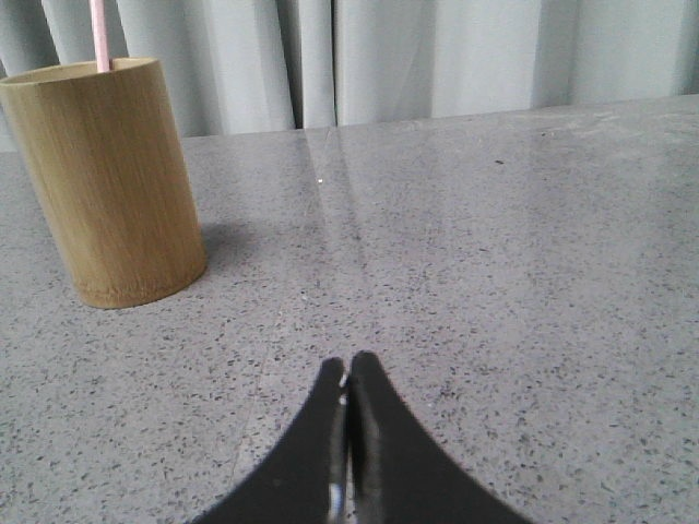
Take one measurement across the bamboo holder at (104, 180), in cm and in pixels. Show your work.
Real size: about 14.6 cm
Edges: (76, 65), (136, 304)
Size in the image = sqrt((136 - 76)^2 + (304 - 65)^2) = 246 px
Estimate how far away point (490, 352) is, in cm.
24.5
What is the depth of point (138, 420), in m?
0.227
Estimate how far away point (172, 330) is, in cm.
28.6
